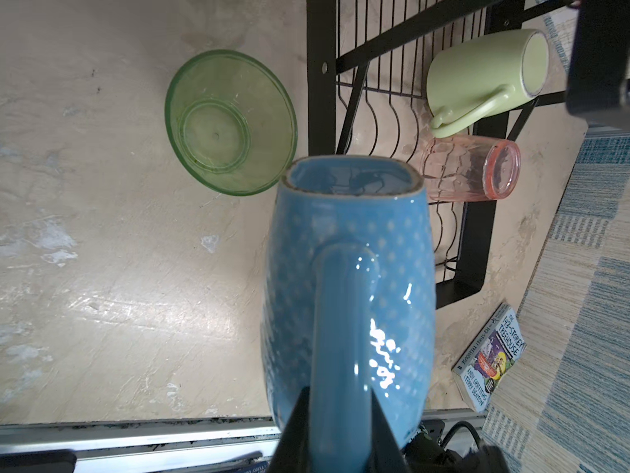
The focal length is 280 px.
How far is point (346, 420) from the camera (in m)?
0.060
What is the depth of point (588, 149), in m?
0.719
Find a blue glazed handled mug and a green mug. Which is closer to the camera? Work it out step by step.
Blue glazed handled mug: at (348, 329), depth ≈ 6.5 cm
Green mug: at (486, 75), depth ≈ 29.7 cm
Depths: 6.5 < 29.7
Closer: blue glazed handled mug
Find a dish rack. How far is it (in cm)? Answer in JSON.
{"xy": [375, 42], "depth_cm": 18.7}
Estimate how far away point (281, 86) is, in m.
0.190
